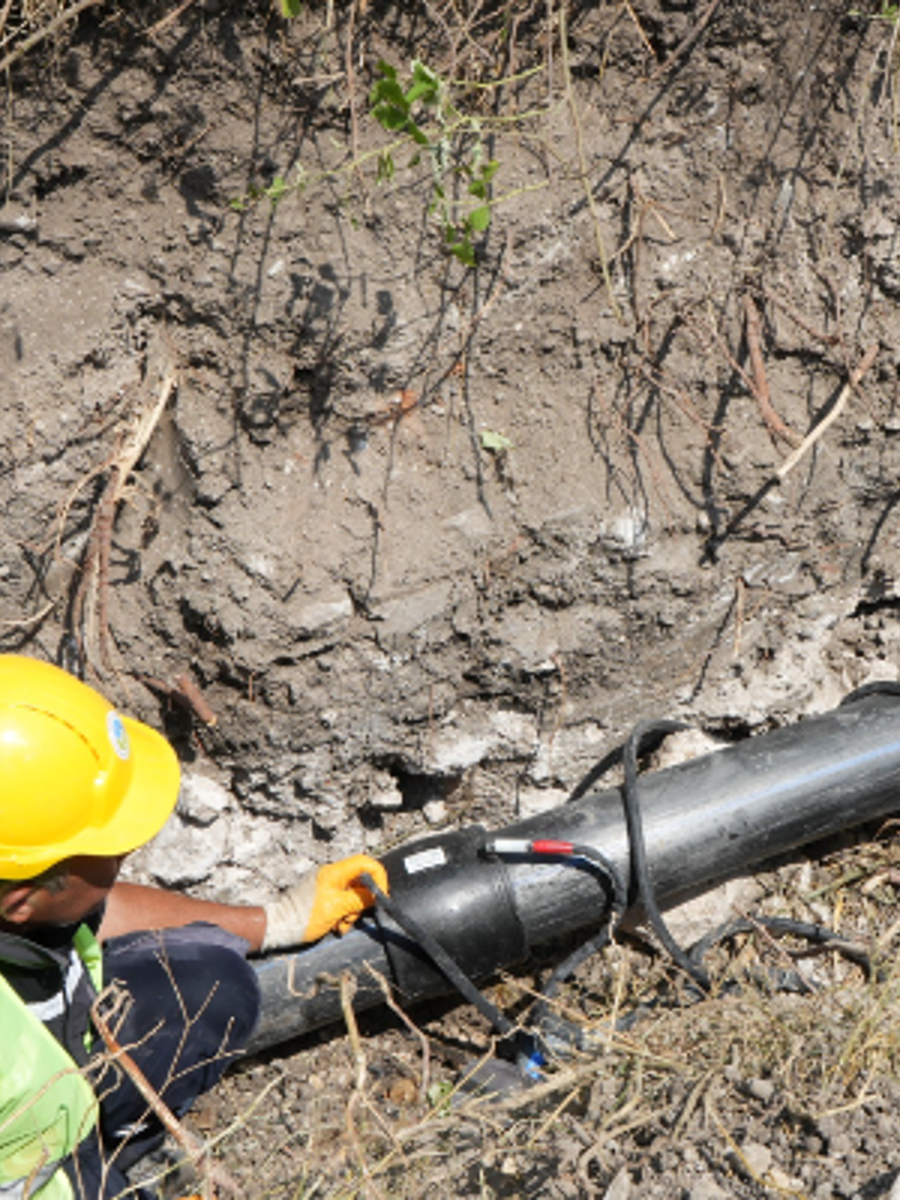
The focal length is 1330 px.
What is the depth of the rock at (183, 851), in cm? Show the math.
Opposite edges: (127, 860), (222, 860)
Real size ≈ 22.4 cm
Apparent size = 222 - 127 = 95 px
Depth = focal length · real size / apparent size = 1330 · 22.4 / 95 = 313.6 cm
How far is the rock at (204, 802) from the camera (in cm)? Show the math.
Opposite edges: (180, 782), (231, 802)
Real size ≈ 12.9 cm
Apparent size = √((231 - 180)² + (802 - 782)²) = 55 px
Depth = focal length · real size / apparent size = 1330 · 12.9 / 55 = 311.9 cm
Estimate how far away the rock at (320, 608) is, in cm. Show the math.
Opposite edges: (287, 623), (352, 599)
Real size ≈ 15.8 cm
Apparent size = √((352 - 287)² + (623 - 599)²) = 69 px
Depth = focal length · real size / apparent size = 1330 · 15.8 / 69 = 304.6 cm
